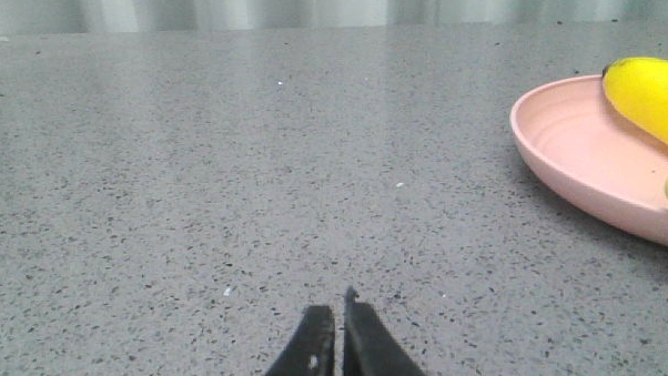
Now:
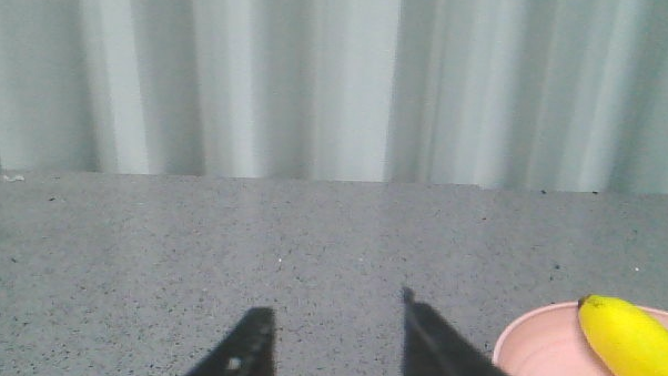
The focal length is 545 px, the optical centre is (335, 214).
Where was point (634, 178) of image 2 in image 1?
[656, 4]
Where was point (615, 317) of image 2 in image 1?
[644, 68]
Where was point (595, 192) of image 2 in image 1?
[614, 20]
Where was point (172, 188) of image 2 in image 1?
[163, 39]
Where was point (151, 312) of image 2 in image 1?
[147, 123]
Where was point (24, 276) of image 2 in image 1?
[14, 105]
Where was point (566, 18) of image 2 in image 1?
out of view
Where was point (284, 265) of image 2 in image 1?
[285, 86]
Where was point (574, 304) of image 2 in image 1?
[598, 76]
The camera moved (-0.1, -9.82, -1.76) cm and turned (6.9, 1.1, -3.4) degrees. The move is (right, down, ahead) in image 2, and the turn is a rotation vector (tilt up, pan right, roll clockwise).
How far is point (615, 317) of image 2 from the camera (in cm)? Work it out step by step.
Match in image 1: (644, 68)
Lens distortion: small
Without the rotation = (644, 68) rotated by (-6.9, -1.1, 3.4) degrees = (630, 155)
Disparity in y = 155 - 317 = -162 px
Pixels from centre = 155 - 214 = -59 px
Depth = (focal length × move down - pixels from centre × move ahead) / disparity = (545 × (-9.82) - (-59) × (-1.76)) / (-162) = (-5351.9 - 103.84) / (-162) = -5455.74 / (-162) = 33.7 cm
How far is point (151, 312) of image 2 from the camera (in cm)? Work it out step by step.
Match in image 1: (147, 123)
Lens distortion: small
Without the rotation = (147, 123) rotated by (-6.9, -1.1, 3.4) degrees = (142, 178)
Disparity in y = 178 - 312 = -134 px
Pixels from centre = 178 - 214 = -36 px
Depth = (focal length × move down - pixels from centre × move ahead) / disparity = (545 × (-9.82) - (-36) × (-1.76)) / (-134) = (-5351.9 - 63.36) / (-134) = -5415.26 / (-134) = 40.4 cm
